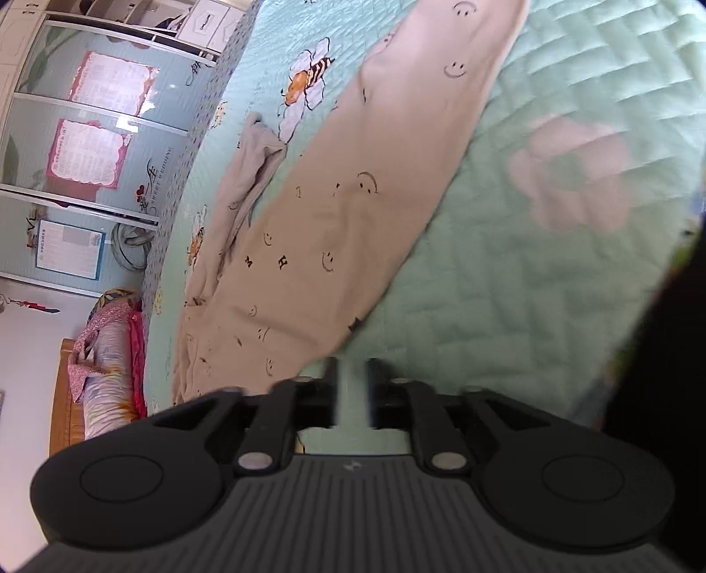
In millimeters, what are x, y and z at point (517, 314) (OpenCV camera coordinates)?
(59, 10, 110)

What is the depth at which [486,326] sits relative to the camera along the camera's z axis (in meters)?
0.12

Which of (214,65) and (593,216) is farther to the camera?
(214,65)

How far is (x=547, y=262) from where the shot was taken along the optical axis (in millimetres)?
103

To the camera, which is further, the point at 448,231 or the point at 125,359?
the point at 125,359

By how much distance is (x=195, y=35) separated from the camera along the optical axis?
151.1cm

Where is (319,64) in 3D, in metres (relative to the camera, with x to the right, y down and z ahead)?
(-0.037, -0.228, 0.277)

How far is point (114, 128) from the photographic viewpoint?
158.6cm

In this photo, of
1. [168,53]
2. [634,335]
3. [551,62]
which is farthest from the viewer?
[168,53]

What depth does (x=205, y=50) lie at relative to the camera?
1618 mm

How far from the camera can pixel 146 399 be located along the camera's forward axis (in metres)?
0.94

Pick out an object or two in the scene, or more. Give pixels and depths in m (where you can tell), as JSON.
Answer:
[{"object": "printed bee", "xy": [308, 79], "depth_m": 0.287}, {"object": "beige garment", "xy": [335, 229]}, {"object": "mint green bedspread", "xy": [551, 273], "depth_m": 0.102}]

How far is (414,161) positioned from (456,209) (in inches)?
1.45

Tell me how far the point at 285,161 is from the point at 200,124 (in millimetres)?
894

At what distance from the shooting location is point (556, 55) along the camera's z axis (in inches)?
3.88

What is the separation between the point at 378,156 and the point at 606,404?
6.42 inches

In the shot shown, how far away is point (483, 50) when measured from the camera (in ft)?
0.42
